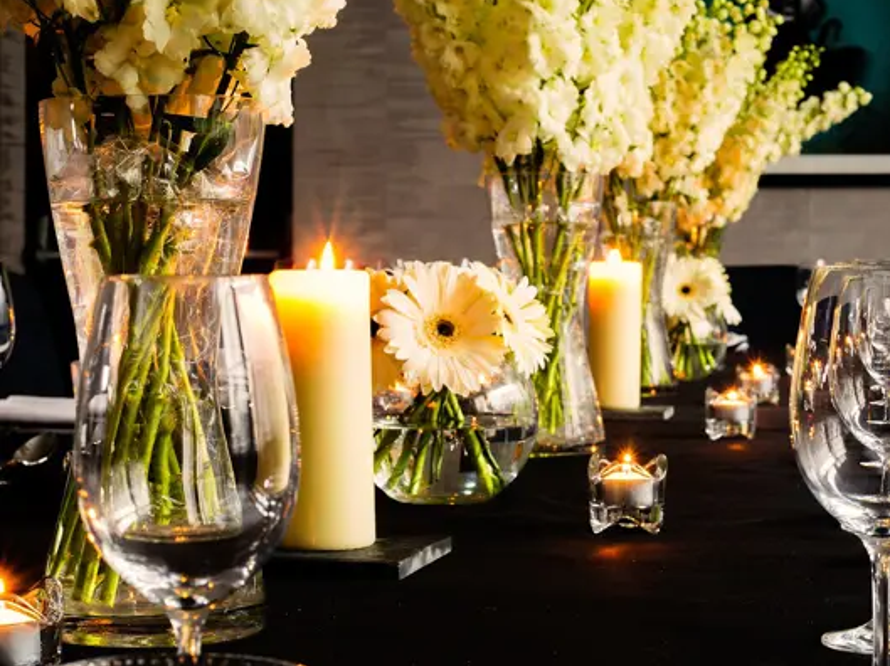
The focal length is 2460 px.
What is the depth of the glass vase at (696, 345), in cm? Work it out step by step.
Endpoints: (696, 319), (696, 381)
True size ≈ 9.1 cm
Size in pixels = 381 − 319 = 62 px
Distance from the camera = focal length × true size / size in pixels = 2460 × 9.1 / 62 = 361.1 cm
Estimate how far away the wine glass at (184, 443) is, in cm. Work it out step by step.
Endpoints: (189, 277), (189, 657)
True size ≈ 16.8 cm
Size in pixels = 657 − 277 = 380 px
Distance from the camera = focal length × true size / size in pixels = 2460 × 16.8 / 380 = 108.8 cm
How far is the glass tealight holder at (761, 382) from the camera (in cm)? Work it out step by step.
Endpoints: (758, 358), (758, 404)
True size ≈ 5.6 cm
Size in pixels = 404 − 358 = 46 px
Distance from the camera = focal length × true size / size in pixels = 2460 × 5.6 / 46 = 299.5 cm
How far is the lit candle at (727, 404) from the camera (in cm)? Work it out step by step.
Endpoints: (705, 405), (755, 405)
True size ≈ 5.1 cm
Size in pixels = 755 − 705 = 50 px
Distance from the camera = focal length × true size / size in pixels = 2460 × 5.1 / 50 = 250.9 cm
